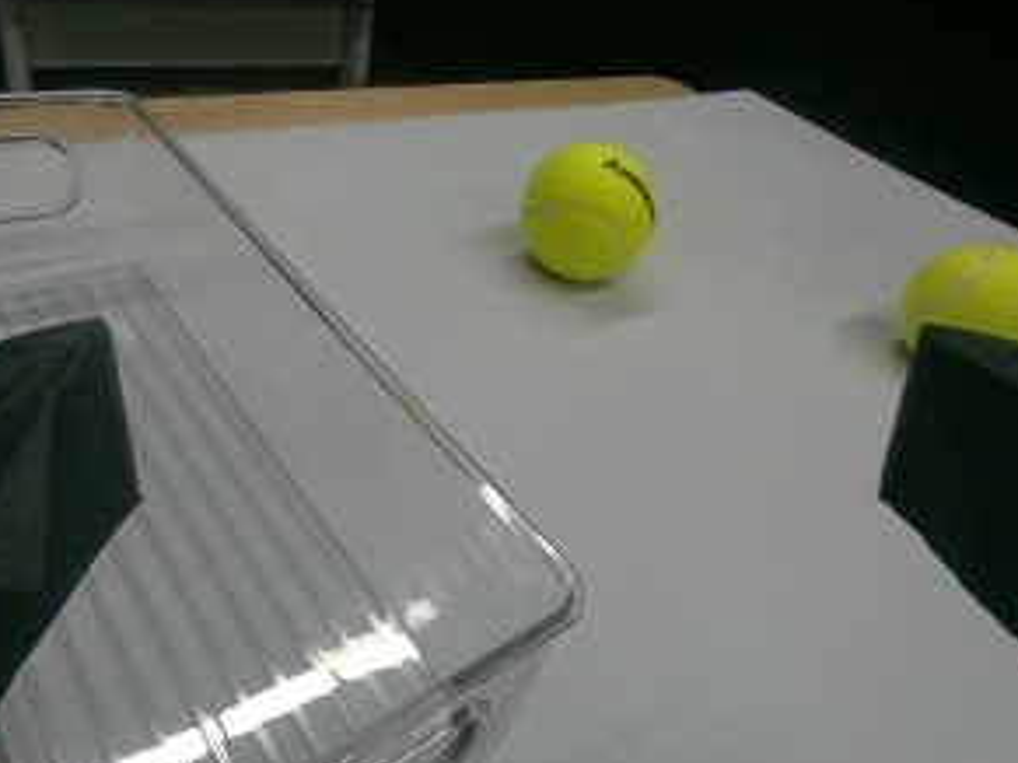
For a two-finger grasp, how wide is the tennis ball at (589, 194)? 6.3 centimeters
Where along the depth axis is the tennis ball at (589, 194), counting from the camera? 34.6 centimeters
